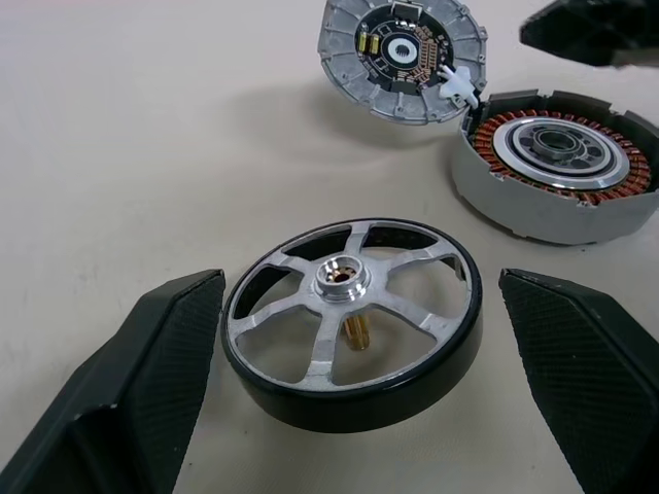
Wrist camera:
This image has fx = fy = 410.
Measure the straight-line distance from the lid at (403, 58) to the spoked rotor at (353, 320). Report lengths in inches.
~5.9 inches
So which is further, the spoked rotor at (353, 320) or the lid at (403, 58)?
My answer is the lid.
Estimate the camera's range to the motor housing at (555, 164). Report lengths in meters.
Estimated at 0.177 meters.
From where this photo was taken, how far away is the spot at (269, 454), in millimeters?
Depth: 116 millimeters.
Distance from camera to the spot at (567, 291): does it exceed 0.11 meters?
no
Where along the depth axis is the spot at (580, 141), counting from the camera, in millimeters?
The camera is 187 millimeters from the spot at (580, 141).
